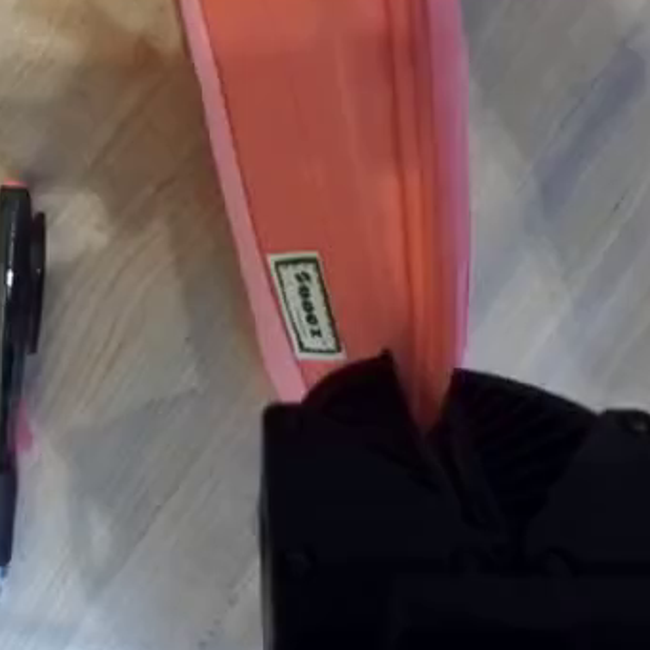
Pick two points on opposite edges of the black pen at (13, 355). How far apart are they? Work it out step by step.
Physical span ≈ 13.6 cm
Edge pixels: (3, 580), (21, 184)
Apparent span = √((21 − 3)² + (580 − 184)²) = 396 px
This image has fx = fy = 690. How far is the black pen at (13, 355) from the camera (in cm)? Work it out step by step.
Distance = focal length × physical span ÷ apparent span = 690 × 13.6 ÷ 396 = 23.7 cm
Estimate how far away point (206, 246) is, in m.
0.25
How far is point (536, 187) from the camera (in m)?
0.29
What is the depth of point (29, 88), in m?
0.23
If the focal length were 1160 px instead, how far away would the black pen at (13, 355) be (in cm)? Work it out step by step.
Distance = focal length × physical span ÷ apparent span = 1160 × 13.6 ÷ 396 = 39.8 cm
